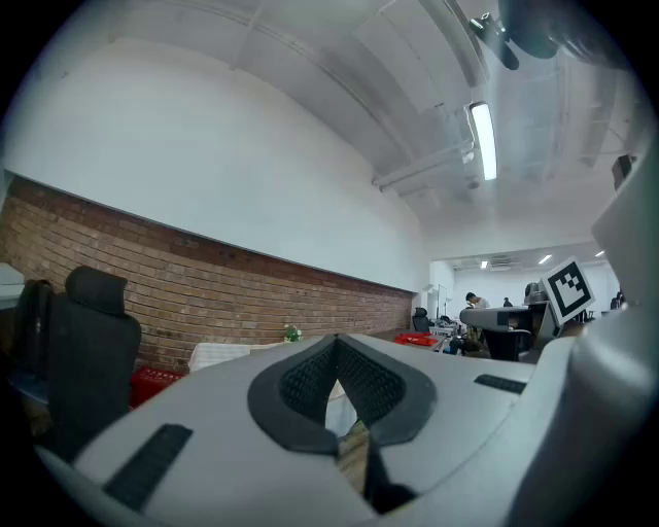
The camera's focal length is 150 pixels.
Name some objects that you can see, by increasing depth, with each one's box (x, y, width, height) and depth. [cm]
- white cloth: [188, 343, 95, 30]; 66.6 cm
- green potted plant: [284, 324, 18, 18]; 111.9 cm
- red plastic crate: [394, 332, 44, 15]; 170.8 cm
- black office chair: [412, 308, 23, 24]; 261.0 cm

